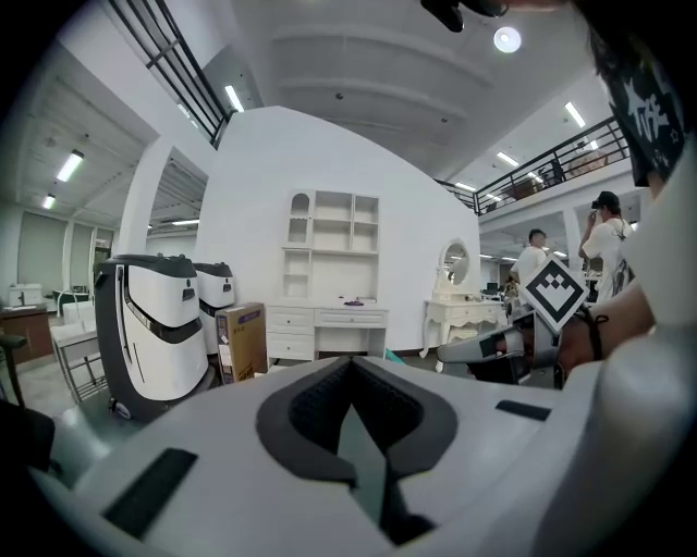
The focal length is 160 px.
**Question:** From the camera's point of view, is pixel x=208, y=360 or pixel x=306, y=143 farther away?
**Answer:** Pixel x=306, y=143.

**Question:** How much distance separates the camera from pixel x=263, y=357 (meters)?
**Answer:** About 1.59 metres.

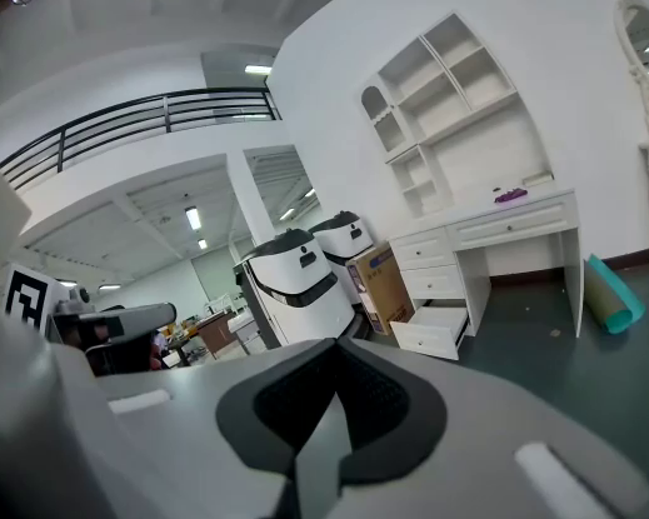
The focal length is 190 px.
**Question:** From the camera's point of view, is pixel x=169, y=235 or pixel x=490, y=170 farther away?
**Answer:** Pixel x=169, y=235.

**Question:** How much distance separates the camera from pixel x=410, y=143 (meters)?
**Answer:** About 1.04 metres.

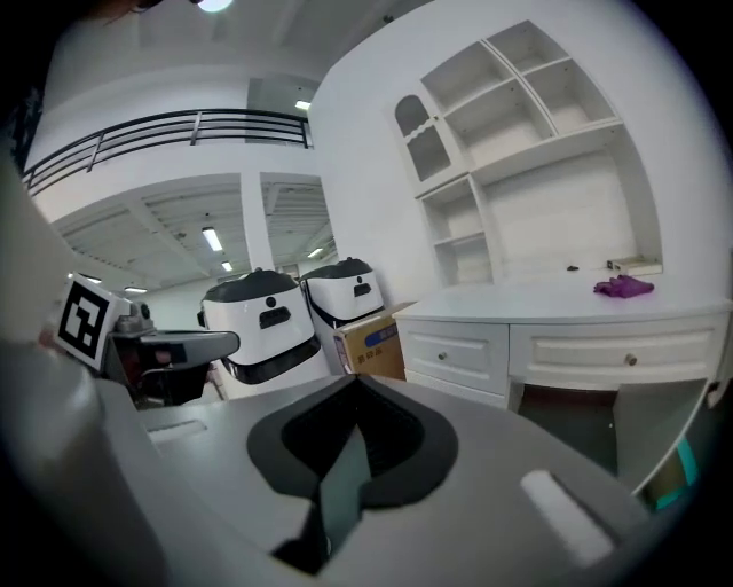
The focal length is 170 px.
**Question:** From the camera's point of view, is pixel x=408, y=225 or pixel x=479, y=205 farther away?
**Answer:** Pixel x=408, y=225.

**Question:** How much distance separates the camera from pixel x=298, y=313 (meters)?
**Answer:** About 0.89 metres.

